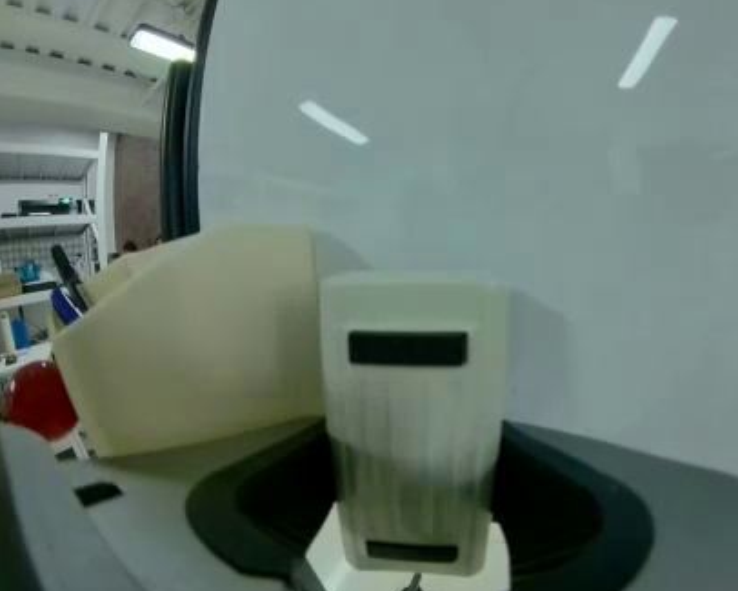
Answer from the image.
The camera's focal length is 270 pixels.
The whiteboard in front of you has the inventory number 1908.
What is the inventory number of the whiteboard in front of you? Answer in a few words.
Inventory number 1908
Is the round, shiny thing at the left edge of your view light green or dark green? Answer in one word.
Red
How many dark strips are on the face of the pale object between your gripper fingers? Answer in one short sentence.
There are two dark strips on it.
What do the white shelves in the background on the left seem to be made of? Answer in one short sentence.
They seem to be made of painted metal.
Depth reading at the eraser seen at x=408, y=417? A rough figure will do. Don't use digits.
seven centimetres
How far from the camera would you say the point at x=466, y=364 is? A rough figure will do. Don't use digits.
seven centimetres
